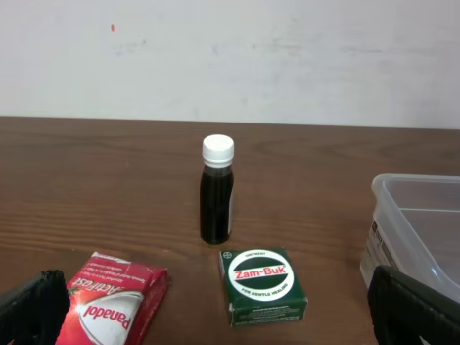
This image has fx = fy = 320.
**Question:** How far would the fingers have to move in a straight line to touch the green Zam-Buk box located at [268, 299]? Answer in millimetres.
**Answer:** 183 mm

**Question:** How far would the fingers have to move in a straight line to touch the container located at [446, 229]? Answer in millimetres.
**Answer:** 303 mm

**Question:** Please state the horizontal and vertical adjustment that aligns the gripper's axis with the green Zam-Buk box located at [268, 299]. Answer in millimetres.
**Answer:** right: 48 mm, then down: 134 mm

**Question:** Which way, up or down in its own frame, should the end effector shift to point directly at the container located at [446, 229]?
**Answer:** down

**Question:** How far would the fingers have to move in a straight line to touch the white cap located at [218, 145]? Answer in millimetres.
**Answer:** 204 mm

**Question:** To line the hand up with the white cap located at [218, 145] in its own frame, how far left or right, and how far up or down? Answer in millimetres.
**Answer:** right: 8 mm, then down: 34 mm

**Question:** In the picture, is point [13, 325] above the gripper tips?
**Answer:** no

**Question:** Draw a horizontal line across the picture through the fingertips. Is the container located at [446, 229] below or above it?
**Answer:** above

